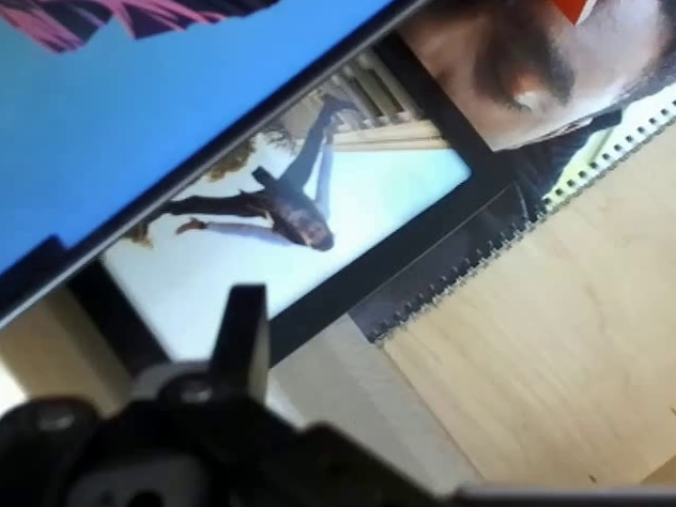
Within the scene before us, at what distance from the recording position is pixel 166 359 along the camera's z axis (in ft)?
0.98

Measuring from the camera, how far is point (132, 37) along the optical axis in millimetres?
198

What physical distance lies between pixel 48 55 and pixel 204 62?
0.136ft

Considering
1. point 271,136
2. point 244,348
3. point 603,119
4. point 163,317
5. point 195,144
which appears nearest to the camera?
point 244,348

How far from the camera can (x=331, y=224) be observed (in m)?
0.34

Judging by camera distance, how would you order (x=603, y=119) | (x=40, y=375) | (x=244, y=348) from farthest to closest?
(x=603, y=119)
(x=40, y=375)
(x=244, y=348)

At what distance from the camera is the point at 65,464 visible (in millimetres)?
99

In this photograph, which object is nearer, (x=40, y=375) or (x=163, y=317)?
(x=40, y=375)

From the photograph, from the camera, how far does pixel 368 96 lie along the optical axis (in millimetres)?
363

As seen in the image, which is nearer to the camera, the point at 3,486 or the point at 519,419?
the point at 3,486

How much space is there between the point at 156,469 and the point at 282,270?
21.5 centimetres

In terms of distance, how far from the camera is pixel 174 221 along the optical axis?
322mm

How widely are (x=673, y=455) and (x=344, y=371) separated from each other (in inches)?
7.29

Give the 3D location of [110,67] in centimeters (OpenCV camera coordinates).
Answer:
(-5.8, -4.7, 19.8)

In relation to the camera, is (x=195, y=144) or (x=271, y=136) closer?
(x=195, y=144)

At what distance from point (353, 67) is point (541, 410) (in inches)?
8.55

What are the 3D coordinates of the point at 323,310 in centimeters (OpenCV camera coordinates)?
(-0.6, 2.3, 32.5)

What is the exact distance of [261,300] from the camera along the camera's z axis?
0.487ft

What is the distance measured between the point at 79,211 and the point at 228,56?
53mm

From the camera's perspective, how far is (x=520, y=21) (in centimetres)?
43.9

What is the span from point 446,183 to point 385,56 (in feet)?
0.23

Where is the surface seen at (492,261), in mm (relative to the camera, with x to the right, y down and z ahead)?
(86, 4, 441)

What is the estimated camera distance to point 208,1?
0.20 meters
